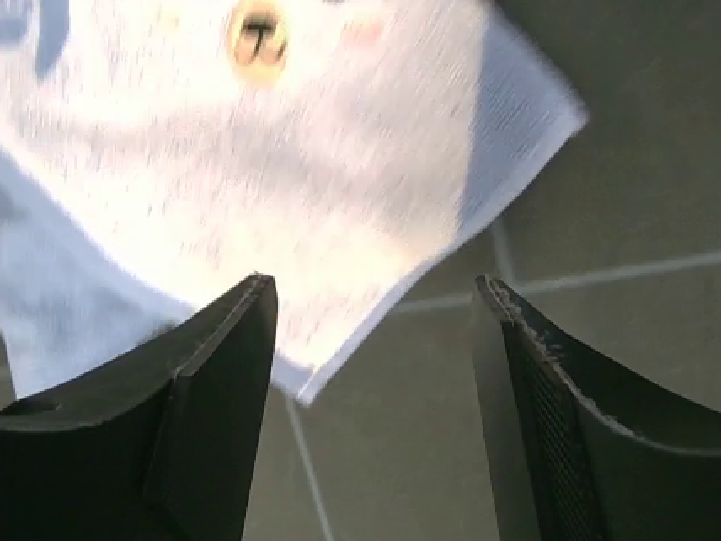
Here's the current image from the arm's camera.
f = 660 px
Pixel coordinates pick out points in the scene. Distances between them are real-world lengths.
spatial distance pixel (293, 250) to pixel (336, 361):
5.2 centimetres
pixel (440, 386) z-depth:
25.9 centimetres
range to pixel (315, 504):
29.6 centimetres
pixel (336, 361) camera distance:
26.9 centimetres
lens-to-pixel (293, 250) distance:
24.5 centimetres
